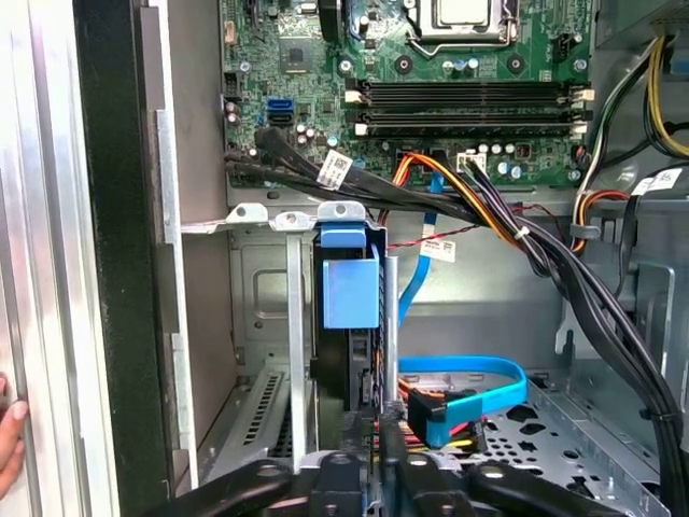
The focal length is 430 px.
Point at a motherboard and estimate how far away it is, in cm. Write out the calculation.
Position in the image: (479, 81)
Edge pixels: (224, 93), (592, 93)
Span in pixels = 592 - 224 = 368 px
Actual span ~ 23.6 cm
Depth = focal length * actual span / span in pixels = 430 * 23.6 / 368 = 27.6 cm
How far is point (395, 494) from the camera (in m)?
0.109
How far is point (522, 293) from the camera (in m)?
0.323
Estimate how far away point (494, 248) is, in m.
0.318
